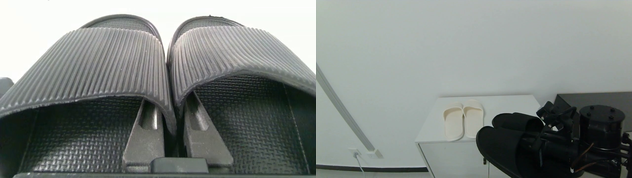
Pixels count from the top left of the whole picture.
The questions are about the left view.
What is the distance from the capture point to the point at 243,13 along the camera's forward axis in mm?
348

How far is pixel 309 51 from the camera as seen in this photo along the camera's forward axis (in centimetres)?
31.2

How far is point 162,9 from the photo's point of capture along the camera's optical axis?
37.8 cm

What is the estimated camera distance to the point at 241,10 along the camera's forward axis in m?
0.35

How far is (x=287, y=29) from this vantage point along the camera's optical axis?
31.4cm

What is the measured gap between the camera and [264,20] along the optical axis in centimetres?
33.0

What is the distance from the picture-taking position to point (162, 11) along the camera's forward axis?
374mm

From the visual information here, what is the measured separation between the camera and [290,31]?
1.029 ft

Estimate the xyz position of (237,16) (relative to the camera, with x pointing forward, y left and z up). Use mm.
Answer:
(356, -179, 160)
